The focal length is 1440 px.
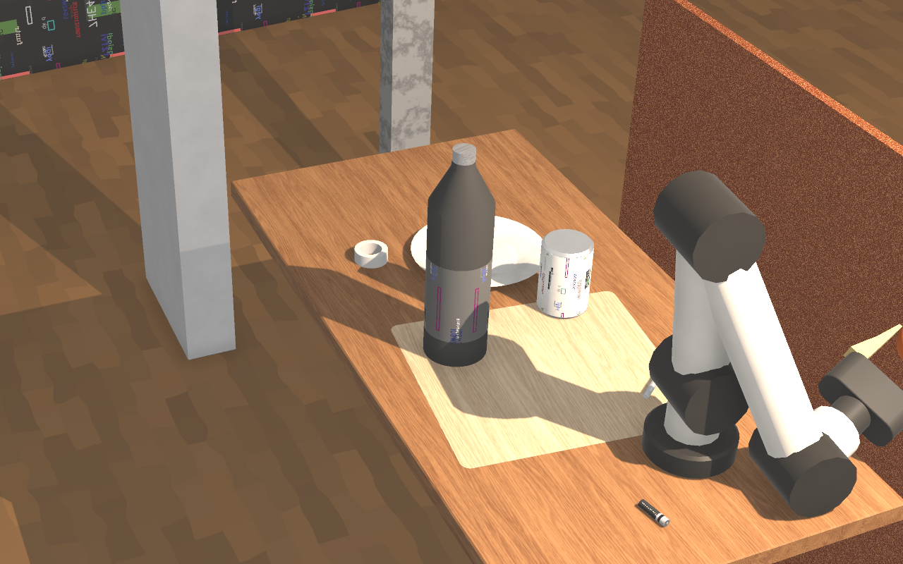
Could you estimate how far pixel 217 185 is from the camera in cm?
296.4

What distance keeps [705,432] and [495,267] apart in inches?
20.44

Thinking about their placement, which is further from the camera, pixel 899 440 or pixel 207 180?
pixel 207 180

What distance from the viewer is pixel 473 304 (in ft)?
6.23

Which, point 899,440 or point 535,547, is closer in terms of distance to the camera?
point 535,547

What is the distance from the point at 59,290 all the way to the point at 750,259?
7.109 feet

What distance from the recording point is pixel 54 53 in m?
4.34

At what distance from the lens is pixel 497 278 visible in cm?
212.0

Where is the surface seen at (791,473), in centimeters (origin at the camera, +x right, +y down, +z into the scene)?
(39.9, 22.4, 168.4)

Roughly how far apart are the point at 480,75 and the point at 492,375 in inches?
103.18

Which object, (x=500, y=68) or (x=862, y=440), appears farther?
(x=500, y=68)

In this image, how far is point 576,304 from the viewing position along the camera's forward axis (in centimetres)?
204.1

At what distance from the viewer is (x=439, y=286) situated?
6.189ft

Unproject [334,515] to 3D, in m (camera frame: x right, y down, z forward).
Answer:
(-0.227, 0.450, 2.774)

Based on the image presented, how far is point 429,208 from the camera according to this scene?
184.7 centimetres

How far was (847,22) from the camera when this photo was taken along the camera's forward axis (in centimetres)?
490.6

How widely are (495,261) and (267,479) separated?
0.91 meters
